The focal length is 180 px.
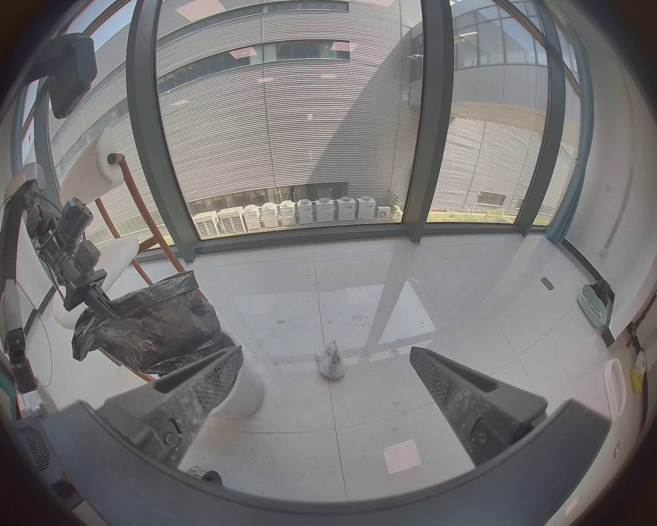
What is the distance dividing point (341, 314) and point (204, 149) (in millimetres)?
1059

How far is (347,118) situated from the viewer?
719 mm

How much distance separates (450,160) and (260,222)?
4.017 feet

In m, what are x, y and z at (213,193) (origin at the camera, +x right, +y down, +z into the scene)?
(-0.655, -0.401, 0.864)

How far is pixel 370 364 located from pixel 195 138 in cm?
128.5

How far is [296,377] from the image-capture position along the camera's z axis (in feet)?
1.67

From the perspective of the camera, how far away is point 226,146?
0.72 meters

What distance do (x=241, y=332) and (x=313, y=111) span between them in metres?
1.03

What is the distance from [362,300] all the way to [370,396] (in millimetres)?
373

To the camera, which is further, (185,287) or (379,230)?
(379,230)

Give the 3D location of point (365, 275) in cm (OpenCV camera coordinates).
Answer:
(18.2, 5.4, 83.9)

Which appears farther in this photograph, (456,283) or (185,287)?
(456,283)

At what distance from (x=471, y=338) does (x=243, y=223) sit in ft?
4.25

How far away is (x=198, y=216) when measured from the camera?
927 millimetres

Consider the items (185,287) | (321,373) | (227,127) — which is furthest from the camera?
(227,127)

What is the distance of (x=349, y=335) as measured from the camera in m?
0.62

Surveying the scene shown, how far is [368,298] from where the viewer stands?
74.1cm

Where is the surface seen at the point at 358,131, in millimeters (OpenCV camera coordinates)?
(158, -674, 764)

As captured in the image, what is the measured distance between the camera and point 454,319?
0.62m

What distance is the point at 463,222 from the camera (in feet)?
3.69

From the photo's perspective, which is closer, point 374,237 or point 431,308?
point 431,308

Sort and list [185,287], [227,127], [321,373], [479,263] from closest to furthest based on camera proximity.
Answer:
[185,287] < [321,373] < [227,127] < [479,263]

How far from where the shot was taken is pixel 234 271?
0.87m
